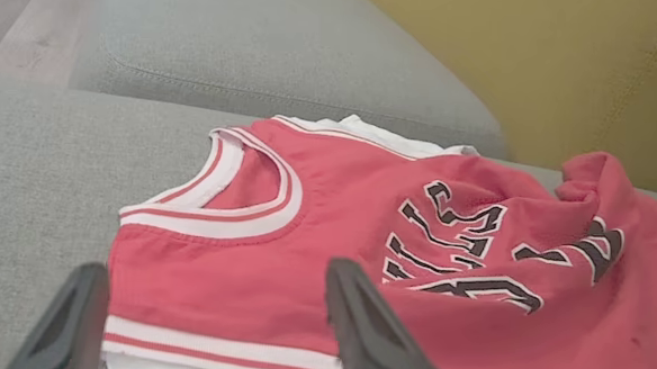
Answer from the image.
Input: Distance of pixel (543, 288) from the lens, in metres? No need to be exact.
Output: Approx. 0.29 metres.
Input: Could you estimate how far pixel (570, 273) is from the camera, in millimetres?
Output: Approx. 303 millimetres.
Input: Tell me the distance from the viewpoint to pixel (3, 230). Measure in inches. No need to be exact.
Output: Approx. 9 inches.
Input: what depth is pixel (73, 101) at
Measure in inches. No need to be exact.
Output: Approx. 16 inches.
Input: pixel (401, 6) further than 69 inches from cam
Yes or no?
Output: No.
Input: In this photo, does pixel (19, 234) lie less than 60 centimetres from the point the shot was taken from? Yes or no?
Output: Yes.
